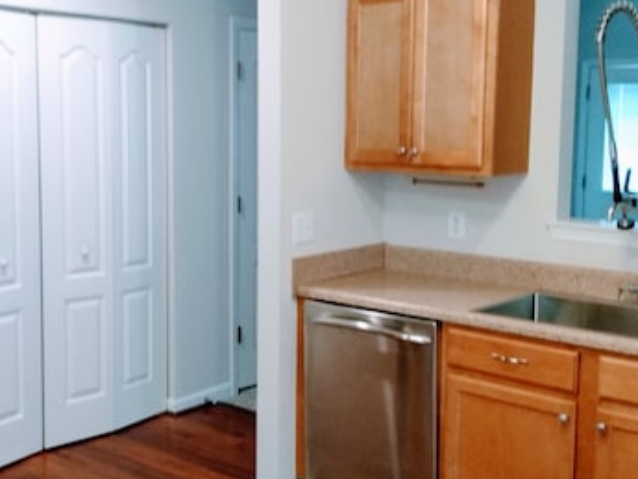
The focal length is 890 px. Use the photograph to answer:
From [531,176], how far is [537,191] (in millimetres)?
64

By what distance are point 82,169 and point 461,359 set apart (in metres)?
2.03

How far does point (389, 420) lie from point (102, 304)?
5.47ft

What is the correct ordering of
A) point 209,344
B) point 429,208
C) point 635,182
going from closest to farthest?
point 429,208 → point 209,344 → point 635,182

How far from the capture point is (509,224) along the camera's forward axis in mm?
3663

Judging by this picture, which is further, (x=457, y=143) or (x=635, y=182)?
(x=635, y=182)

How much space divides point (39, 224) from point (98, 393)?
914 mm

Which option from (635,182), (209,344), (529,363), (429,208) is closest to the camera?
(529,363)

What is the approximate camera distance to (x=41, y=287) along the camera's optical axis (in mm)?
4020

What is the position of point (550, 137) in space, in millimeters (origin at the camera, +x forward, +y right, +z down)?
(3508, 902, -399)

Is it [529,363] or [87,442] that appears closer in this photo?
[529,363]

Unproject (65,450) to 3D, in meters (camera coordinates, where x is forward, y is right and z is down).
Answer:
(4.17, -1.20, 1.00)

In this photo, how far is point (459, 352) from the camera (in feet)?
10.3

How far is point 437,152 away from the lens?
11.3 ft

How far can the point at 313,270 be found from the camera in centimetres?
363

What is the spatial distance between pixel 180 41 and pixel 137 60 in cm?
27

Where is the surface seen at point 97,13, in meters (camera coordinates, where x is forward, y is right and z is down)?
(4.06, -1.03, -1.05)

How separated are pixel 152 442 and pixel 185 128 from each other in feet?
5.19

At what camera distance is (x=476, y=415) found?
3.13m

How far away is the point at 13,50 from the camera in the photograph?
3.78 m

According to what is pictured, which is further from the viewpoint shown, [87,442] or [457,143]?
[87,442]

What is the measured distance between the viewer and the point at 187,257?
4624 mm

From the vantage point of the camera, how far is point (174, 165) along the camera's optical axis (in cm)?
450
